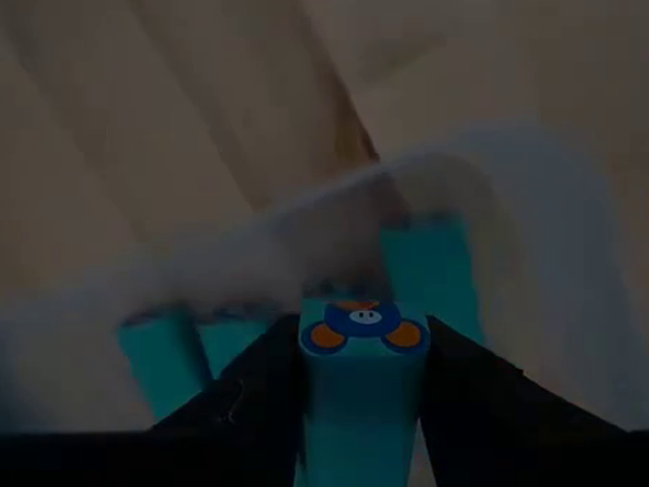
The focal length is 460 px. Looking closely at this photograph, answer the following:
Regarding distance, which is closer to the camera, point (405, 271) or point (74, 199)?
point (405, 271)

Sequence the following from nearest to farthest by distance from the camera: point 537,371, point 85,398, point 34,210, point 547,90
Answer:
point 547,90 → point 537,371 → point 34,210 → point 85,398

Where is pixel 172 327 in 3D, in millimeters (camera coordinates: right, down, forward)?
(-53, 29, 160)

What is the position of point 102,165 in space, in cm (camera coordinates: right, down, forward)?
(-8.1, -2.8, 16.6)

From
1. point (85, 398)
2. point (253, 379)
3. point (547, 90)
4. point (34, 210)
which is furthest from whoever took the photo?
point (85, 398)

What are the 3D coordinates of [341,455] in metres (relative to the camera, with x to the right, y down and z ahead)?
(0.003, 0.040, 0.086)

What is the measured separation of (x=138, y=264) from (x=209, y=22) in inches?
3.56

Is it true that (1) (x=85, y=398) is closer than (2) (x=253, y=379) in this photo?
No

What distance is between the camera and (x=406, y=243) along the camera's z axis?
14.2 cm

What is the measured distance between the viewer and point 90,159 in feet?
0.545

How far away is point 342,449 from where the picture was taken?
0.280 feet

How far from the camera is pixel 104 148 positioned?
164 mm

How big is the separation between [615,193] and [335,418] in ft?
0.362

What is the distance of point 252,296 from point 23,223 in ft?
0.320

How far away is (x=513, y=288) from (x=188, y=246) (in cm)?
11.3

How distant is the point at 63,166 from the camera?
169mm

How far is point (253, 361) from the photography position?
7.6 centimetres

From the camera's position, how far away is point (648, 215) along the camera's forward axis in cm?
13.7

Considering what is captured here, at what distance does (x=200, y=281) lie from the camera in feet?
0.561

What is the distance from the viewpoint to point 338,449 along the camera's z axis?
8.5cm

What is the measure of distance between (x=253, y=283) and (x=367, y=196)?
52 mm
